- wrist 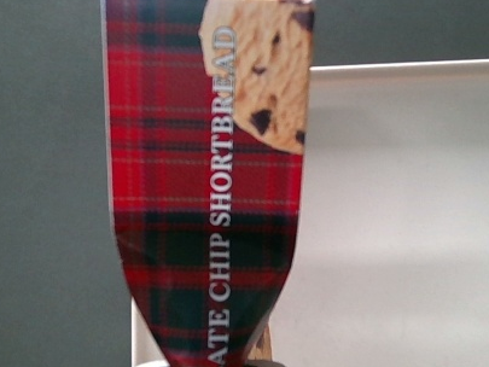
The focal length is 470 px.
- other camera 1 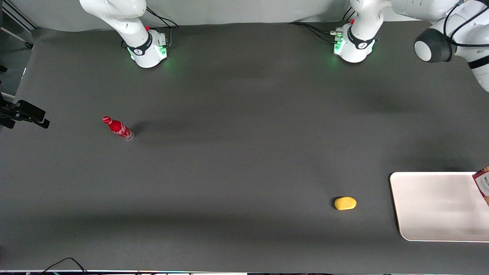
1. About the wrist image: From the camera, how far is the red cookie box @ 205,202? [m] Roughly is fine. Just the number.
0.08
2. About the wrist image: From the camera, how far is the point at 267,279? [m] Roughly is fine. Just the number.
0.09
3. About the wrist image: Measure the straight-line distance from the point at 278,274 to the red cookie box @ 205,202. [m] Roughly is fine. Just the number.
0.02
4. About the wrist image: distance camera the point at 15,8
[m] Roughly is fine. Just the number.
0.30
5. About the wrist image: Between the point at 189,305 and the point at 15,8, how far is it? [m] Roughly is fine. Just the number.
0.29
